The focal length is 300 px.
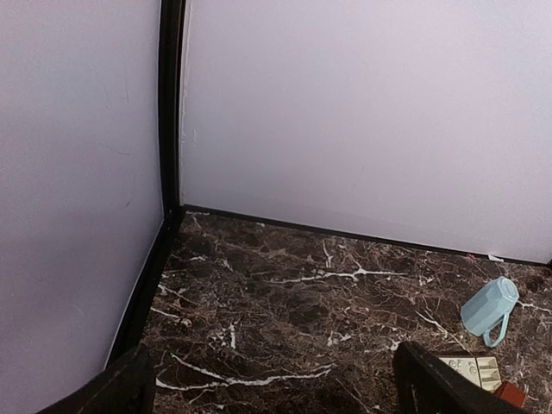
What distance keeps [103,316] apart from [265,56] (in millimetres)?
455

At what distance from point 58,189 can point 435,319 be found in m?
0.610

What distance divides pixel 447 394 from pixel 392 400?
15.69 inches

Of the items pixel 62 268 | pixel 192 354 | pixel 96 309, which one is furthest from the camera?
pixel 192 354

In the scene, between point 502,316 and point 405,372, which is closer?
point 405,372

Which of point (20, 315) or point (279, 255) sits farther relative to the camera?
point (279, 255)

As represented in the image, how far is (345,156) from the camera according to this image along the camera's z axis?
52.0 cm

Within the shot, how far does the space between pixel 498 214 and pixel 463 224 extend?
10.2 cm

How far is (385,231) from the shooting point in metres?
0.627

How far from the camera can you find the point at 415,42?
376 mm

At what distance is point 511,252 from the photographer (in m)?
0.650

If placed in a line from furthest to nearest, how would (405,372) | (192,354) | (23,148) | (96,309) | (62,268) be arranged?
(192,354) → (96,309) → (62,268) → (23,148) → (405,372)

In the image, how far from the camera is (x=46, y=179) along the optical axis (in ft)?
0.688

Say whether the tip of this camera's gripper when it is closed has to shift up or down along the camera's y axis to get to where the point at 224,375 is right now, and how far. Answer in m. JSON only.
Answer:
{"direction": "down", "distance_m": 0.171}

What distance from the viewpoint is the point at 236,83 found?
45.1 cm

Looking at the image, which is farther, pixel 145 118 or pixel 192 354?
pixel 145 118

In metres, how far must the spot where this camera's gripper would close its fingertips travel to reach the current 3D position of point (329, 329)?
0.379

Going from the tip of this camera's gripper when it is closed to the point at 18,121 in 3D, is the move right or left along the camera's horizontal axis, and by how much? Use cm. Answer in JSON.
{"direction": "left", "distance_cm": 18.8}

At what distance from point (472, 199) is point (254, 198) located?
1.588 feet

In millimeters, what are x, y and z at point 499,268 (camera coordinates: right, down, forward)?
(610, 158, 606)

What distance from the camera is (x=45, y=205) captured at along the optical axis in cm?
21.3

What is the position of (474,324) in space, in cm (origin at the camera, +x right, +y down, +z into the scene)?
(39.6, 22.3, 44.4)

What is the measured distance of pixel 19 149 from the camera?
16.7 cm

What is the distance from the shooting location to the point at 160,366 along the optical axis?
34.5cm

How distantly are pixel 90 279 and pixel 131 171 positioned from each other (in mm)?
170

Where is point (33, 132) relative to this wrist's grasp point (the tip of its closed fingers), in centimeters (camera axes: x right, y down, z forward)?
(-19.0, -11.5, 8.7)

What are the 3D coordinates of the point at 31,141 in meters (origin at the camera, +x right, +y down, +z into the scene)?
(-0.189, -0.054, 0.179)
